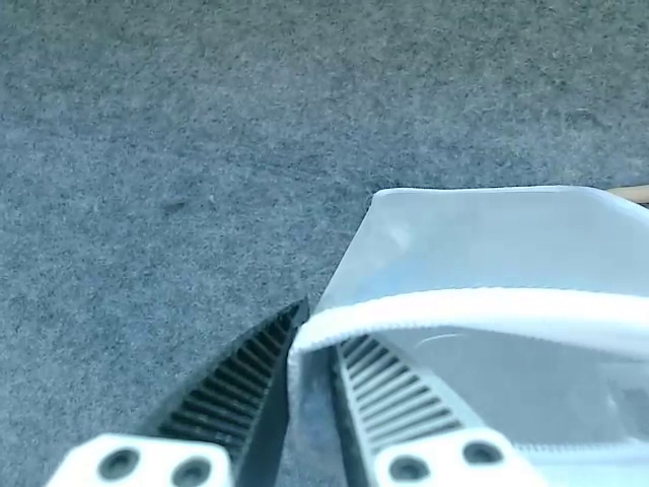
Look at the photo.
Camera-to-point x=485, y=200 range, in m? No need to be exact. Digits only.
0.26
For this image, determine the depth of point x=90, y=346. [m] No need to be exact. Digits only.
0.27
Please report the distance between the lens and point x=574, y=184. [m] No need to be exact. Digits only.
0.27
How do point x=455, y=424 and point x=515, y=208 compare, which is closer to the camera?
point x=455, y=424
How far is it from point x=455, y=424 over to point x=397, y=112, in m? No need to be exact. Digits only.
0.24
What's the range from the camera to point x=121, y=322, in m? No need to be exact. Digits only.
0.28
I'm checking: point x=397, y=112 further than 0.22 m from the camera? True or false?
True.
If you stretched a string from point x=485, y=200 straight to point x=121, y=322, how long would it be, in m? No need to be exact. Digits only.
0.22
